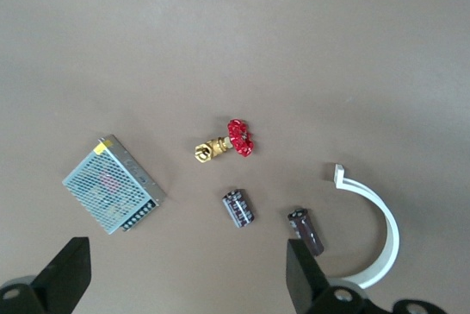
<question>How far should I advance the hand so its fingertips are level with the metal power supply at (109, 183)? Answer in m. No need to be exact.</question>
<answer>0.32 meters</answer>
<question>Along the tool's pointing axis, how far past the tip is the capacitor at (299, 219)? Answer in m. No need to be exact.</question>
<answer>0.28 meters</answer>
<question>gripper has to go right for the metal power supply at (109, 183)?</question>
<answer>nope</answer>
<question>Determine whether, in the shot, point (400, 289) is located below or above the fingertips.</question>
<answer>below</answer>
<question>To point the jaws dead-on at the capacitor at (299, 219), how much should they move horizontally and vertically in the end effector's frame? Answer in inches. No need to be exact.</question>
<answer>right 5 inches, down 3 inches</answer>
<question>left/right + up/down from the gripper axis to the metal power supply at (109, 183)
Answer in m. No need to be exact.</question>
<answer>left 0.14 meters, down 0.04 meters</answer>
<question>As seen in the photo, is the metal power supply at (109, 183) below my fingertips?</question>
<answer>nope</answer>
